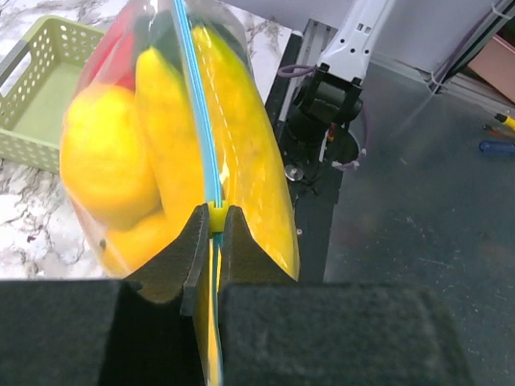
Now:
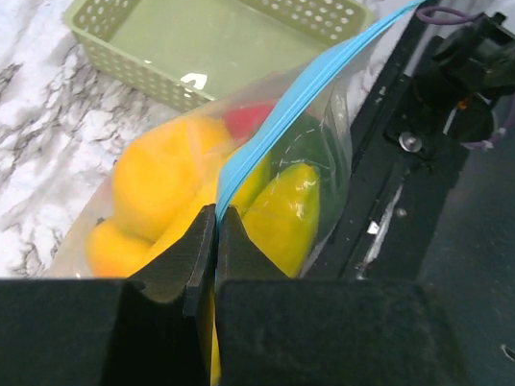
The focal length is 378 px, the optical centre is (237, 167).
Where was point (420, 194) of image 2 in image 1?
[311, 214]
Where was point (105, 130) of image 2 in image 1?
[15, 211]
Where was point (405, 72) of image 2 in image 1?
[280, 118]
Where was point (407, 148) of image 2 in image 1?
[292, 178]
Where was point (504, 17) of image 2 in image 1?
[328, 66]
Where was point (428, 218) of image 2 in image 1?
[321, 232]
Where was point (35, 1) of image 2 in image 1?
out of view
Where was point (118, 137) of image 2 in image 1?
[29, 215]
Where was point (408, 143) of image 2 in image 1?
[292, 174]
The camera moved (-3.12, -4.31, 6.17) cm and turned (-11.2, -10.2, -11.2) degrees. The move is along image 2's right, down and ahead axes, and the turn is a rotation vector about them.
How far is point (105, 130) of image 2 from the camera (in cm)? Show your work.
In image 1: (15, 211)
Lens distortion: small
Without the rotation = (15, 211) rotated by (11.2, 10.2, 11.2) degrees = (99, 102)
Shift in y = 102 - 130 = -28 px
Pixels from centre = 102 - 167 = -65 px
Depth = (focal length * move down - pixels from centre * move ahead) / shift = (378 * (-4.31) - (-65) * 6.17) / (-28) = (-1629.18 - (-401.05)) / (-28) = -1228.13 / (-28) = 43.9 cm
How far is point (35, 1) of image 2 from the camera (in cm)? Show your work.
In image 1: out of view, so can't triangulate
Estimated depth: about 47.6 cm
